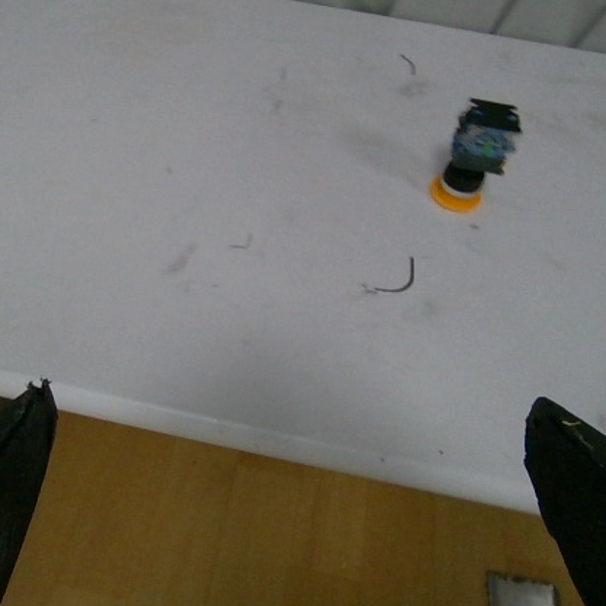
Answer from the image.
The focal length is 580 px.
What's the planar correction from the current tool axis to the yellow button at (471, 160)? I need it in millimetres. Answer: right 159 millimetres and down 65 millimetres
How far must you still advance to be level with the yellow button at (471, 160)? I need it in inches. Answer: 12.1 inches
